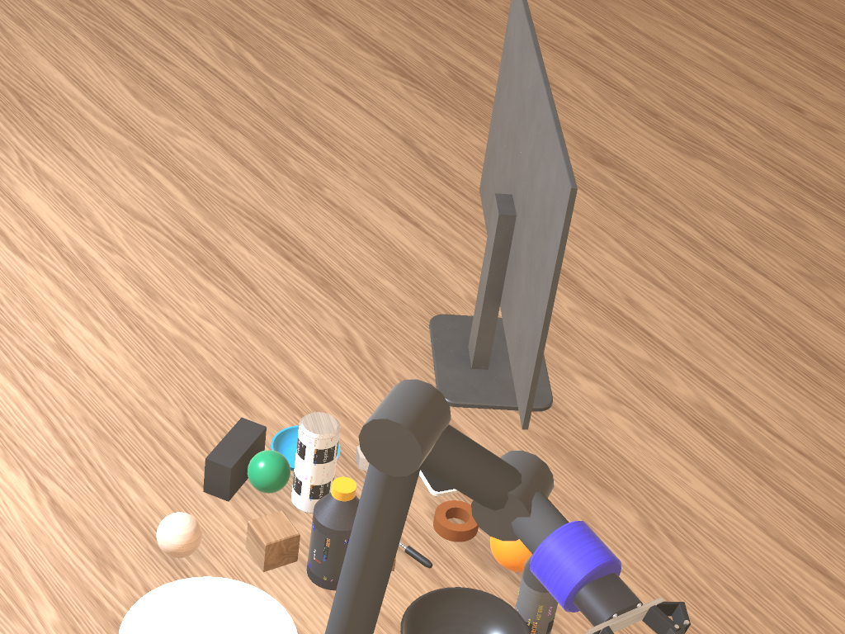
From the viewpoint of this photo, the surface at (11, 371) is 2.4 m away.
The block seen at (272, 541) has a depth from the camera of 2.1 m.
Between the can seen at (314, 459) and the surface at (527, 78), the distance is 0.6 m.
